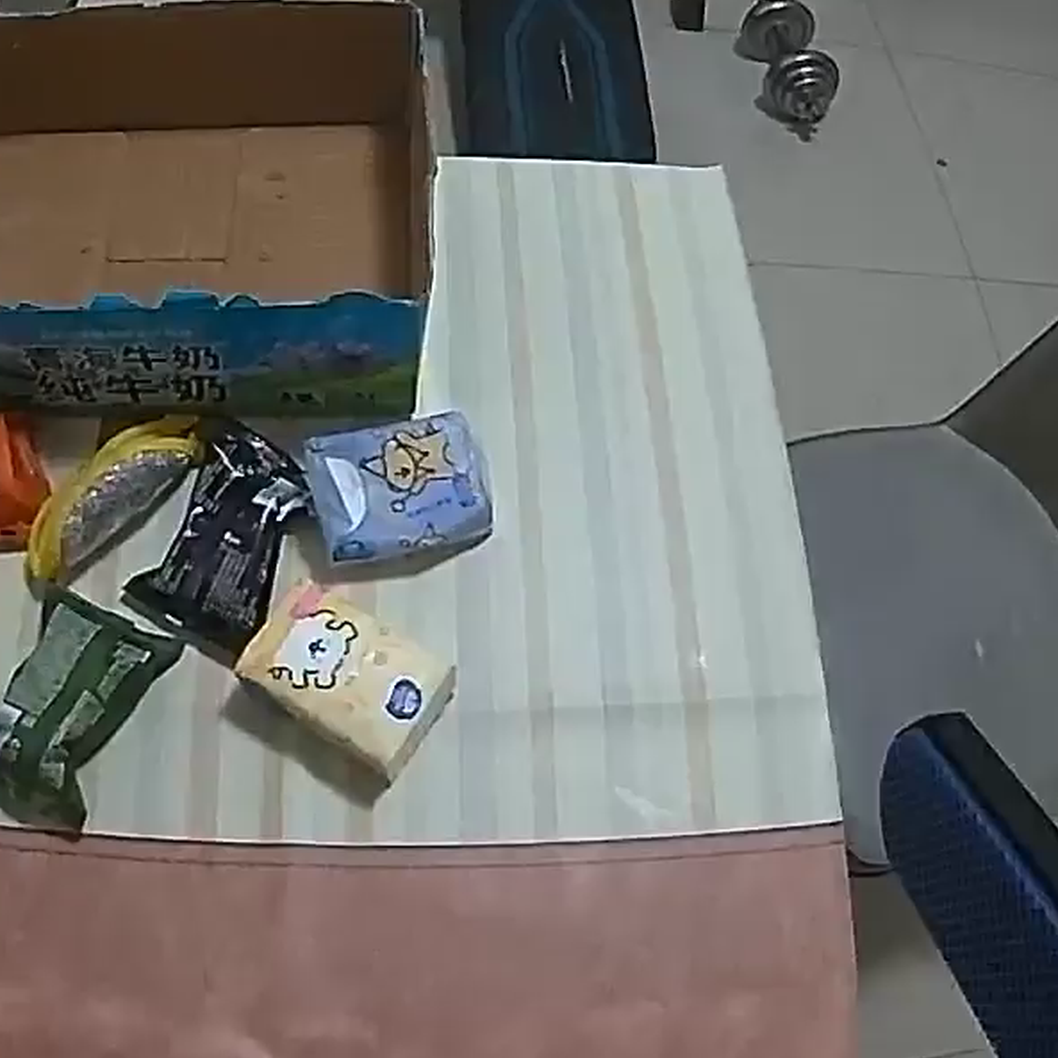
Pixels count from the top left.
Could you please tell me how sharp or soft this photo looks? The photo looks somewhat soft and grainy, with fine details smeared.
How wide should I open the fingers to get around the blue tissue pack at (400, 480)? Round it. 9 centimetres
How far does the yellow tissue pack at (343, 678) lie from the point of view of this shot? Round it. 50 centimetres
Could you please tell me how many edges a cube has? 12 edges
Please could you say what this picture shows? It shows several small packets and an open cardboard box on a striped table covering, with a grey chair to the right and a dumbbell on the tiled floor behind.
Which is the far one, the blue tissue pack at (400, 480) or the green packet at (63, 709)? the blue tissue pack
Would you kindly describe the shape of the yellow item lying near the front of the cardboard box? It is curved like a crescent.
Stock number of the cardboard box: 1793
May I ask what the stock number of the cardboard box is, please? 1793
